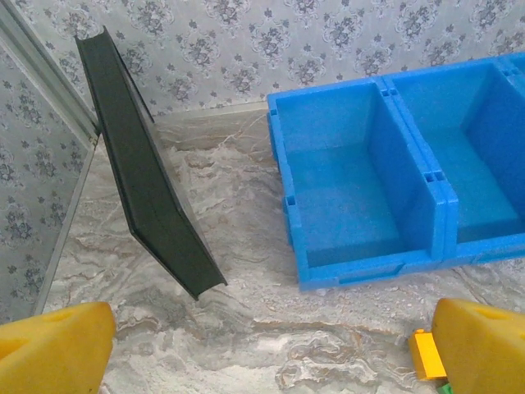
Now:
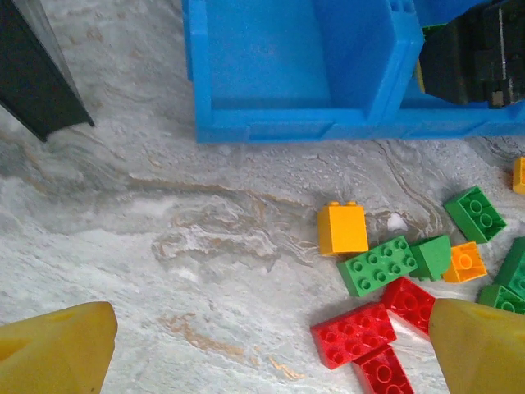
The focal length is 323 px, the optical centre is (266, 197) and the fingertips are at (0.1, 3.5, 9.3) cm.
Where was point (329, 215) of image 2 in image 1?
[416, 342]
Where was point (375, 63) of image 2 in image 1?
[426, 216]
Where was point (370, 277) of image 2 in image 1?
out of view
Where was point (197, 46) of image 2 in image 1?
[296, 234]
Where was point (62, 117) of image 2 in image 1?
[207, 281]
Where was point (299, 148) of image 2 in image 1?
[381, 283]
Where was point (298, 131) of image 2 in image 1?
[376, 273]
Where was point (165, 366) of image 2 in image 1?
out of view
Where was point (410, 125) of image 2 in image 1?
[472, 255]
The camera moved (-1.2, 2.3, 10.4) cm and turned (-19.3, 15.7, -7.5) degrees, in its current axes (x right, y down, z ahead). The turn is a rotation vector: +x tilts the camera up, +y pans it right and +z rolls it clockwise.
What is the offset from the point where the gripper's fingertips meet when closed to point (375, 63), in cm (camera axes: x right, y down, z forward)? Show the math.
Same point in image 1: (426, 216)
Lens distortion: small
With the camera's turn undone = (426, 216) rotated by (19.3, -15.7, 7.5) degrees = (333, 122)
Parallax in y = 122 − 63 = 59 px
Pixels from centre = 122 − 197 = -75 px
Depth = (focal length × move down − pixels from centre × move ahead) / parallax = (323 × 2.3 − (-75) × 10.4) / 59 = (742.9 − (-780)) / 59 = 1522.9 / 59 = 25.8 cm
Right of the camera = (x − centre x) × depth / focal length = (375 − 266) × 25.8 / 323 = 8.7 cm
Down from the camera = (y − centre y) × depth / focal length = (63 − 197) × 25.8 / 323 = -10.7 cm
Offset = (right, down, depth) − fingertips = (8.7, -10.7, 25.8) − (0.1, 3.5, 9.3) = (8.6, -14.2, 16.5) cm
Between the fingers? no
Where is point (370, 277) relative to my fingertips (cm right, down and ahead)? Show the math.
Same point in image 1: out of view, so can't triangulate
Estimated depth ≈ 27.4 cm
Right of the camera = (x − centre x) × depth / focal length = (370 − 266) × 27.4 / 323 = 8.8 cm
Down from the camera = (y − centre y) × depth / focal length = (277 − 197) × 27.4 / 323 = 6.8 cm
Offset = (right, down, depth) − fingertips = (8.8, 6.8, 27.4) − (0.1, 3.5, 9.3) = (8.7, 3.3, 18.1) cm
Between the fingers? no
